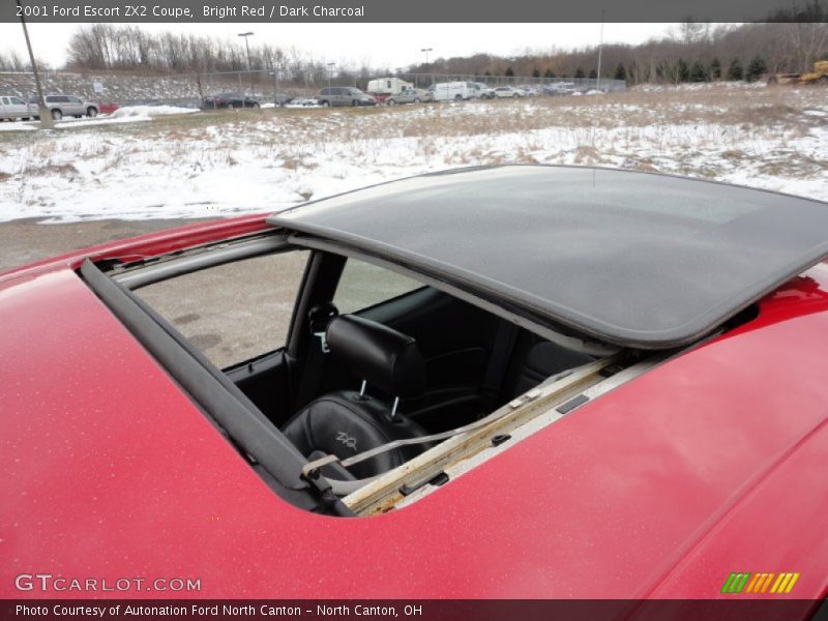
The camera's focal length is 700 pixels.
**Could you check if the seat headrest is closer to the camera than 3 m? Return a boolean.**
true

**Estimate the depth separation of the seat belt strap at (315, 354) relative to the spot at pixel (278, 528). Measure in m.**
1.10 m

**Which has the larger distance to the camera, the black leather seat at (359, 408) or the spot at pixel (683, 482)?**
the black leather seat at (359, 408)

**Estimate how far the black leather seat at (359, 408) lies from the spot at pixel (683, 482) in the physical scene. Measure in m.**
0.80 m

**Which has the lower depth value, the spot at pixel (358, 333) or the spot at pixel (464, 353)?**
the spot at pixel (358, 333)

**I need the actual distance from the seat headrest at (378, 355) to the seat belt strap at (315, 354), not the on-screen one. Measure in m.**
0.59 m

